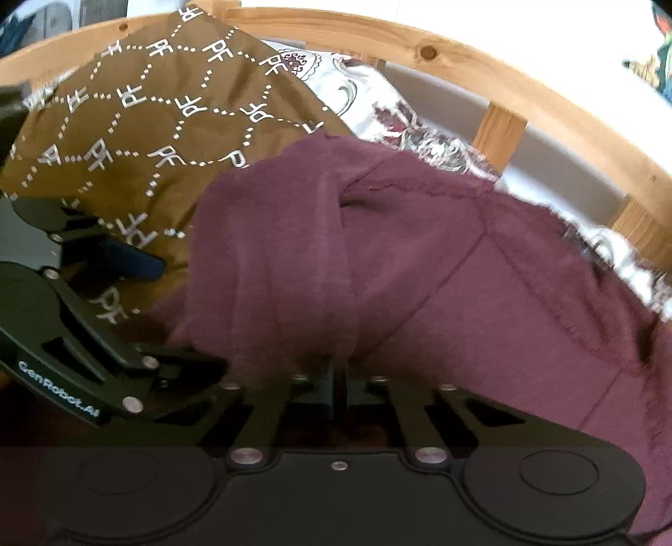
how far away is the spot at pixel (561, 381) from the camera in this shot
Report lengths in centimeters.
roughly 14.2 cm
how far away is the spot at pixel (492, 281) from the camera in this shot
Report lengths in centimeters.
roughly 17.8 cm
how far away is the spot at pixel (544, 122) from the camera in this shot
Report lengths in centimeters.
roughly 23.8 cm
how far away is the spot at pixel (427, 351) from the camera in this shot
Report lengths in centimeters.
roughly 15.5 cm
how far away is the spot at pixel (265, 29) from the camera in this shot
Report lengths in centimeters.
roughly 34.1 cm
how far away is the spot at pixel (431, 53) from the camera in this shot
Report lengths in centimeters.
roughly 26.4 cm
